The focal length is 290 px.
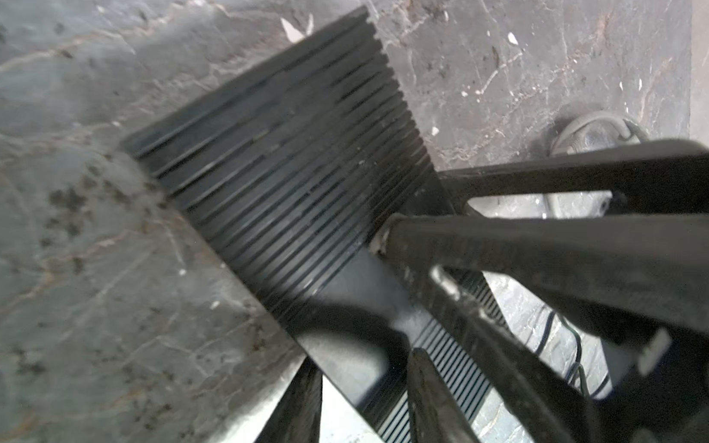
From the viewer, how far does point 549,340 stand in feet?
0.67

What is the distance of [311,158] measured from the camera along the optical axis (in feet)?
0.24

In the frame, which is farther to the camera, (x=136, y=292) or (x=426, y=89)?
(x=426, y=89)

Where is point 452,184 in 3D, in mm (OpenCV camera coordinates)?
(39, -14, 112)

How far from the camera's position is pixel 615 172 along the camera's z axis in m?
0.09

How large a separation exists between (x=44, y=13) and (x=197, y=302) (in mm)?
73

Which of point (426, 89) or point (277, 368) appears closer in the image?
point (277, 368)

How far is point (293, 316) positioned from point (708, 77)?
614 millimetres

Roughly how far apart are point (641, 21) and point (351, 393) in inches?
14.55

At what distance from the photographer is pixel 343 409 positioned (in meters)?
0.12

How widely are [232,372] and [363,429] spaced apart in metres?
0.06

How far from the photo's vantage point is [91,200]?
7.4 centimetres

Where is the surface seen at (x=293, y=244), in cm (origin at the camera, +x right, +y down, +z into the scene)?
(-1.5, 0.5, 7.3)

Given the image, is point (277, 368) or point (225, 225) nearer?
point (225, 225)

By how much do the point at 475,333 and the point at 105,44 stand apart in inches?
4.49

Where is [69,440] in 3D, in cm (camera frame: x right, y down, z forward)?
(-7.1, 5.1, 7.8)

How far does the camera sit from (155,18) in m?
0.07

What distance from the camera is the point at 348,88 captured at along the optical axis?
0.07 metres

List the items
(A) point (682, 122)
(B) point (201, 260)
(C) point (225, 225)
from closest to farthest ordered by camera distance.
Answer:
1. (C) point (225, 225)
2. (B) point (201, 260)
3. (A) point (682, 122)

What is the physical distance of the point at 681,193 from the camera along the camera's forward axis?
0.08 meters

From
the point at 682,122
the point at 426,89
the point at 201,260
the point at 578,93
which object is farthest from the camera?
the point at 682,122

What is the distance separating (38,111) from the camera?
6.7 centimetres

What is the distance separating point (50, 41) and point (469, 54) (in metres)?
0.15
